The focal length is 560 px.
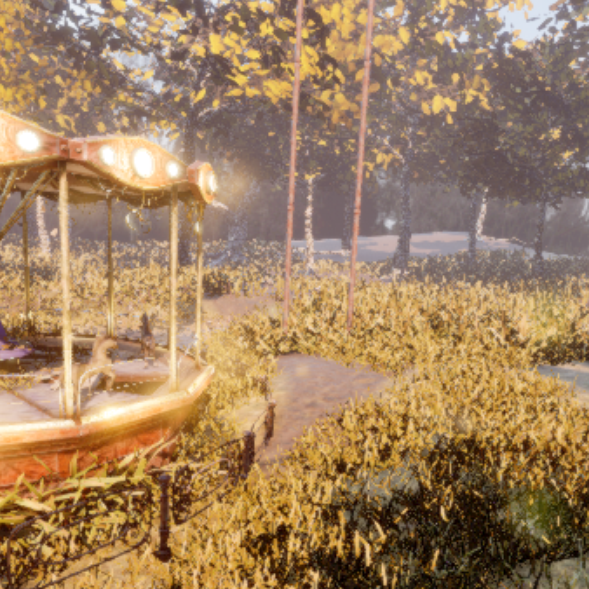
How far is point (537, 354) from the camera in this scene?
13963 millimetres

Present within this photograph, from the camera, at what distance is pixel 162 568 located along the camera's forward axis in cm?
678

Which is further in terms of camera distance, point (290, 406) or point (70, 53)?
point (70, 53)

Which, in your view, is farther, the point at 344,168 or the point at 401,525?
the point at 344,168

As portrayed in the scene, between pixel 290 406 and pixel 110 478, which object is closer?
pixel 110 478

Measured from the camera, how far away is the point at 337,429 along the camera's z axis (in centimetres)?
1044

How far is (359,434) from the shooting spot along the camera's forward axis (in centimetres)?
925

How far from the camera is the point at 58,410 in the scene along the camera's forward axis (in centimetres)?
846

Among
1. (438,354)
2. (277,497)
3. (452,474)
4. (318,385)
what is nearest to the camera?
(452,474)

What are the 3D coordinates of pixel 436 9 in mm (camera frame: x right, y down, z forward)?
(12482, -24094, 49954)

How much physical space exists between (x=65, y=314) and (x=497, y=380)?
8.07m

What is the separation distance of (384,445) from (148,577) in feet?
12.3

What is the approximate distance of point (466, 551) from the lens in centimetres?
599

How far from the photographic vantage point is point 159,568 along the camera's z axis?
6.72 meters

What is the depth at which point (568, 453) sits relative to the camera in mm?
7115

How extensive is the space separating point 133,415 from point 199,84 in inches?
1447

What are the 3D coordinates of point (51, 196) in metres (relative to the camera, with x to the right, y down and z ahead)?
(-5.56, -2.18, 14.09)

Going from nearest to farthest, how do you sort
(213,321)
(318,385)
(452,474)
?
(452,474)
(318,385)
(213,321)

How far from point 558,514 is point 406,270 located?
180 feet

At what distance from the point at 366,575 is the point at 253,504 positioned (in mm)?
2920

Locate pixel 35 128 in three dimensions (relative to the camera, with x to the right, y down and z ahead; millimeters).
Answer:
(-2946, -1867, 7130)

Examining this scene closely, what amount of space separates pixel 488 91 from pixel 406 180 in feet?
37.4

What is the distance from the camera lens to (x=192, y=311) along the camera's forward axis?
29054 mm
